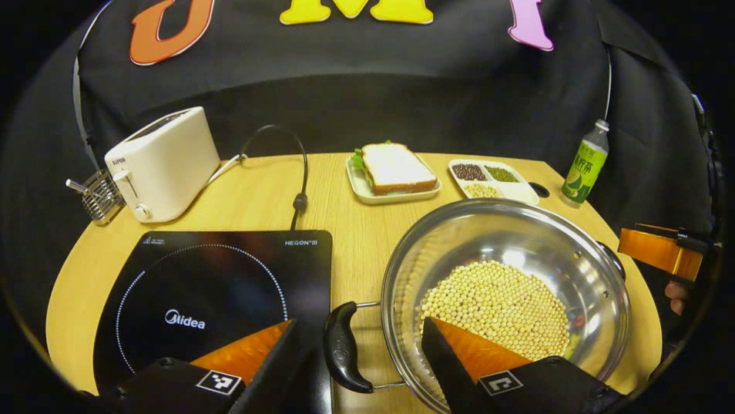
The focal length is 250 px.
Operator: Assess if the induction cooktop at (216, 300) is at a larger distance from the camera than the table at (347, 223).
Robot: no
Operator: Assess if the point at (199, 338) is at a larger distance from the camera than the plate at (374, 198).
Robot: no
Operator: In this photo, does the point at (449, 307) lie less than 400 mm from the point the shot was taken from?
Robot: yes
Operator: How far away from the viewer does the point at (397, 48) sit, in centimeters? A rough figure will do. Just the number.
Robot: 43
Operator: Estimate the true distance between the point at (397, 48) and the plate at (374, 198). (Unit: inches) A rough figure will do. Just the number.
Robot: 15
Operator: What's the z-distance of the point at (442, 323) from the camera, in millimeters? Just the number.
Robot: 134
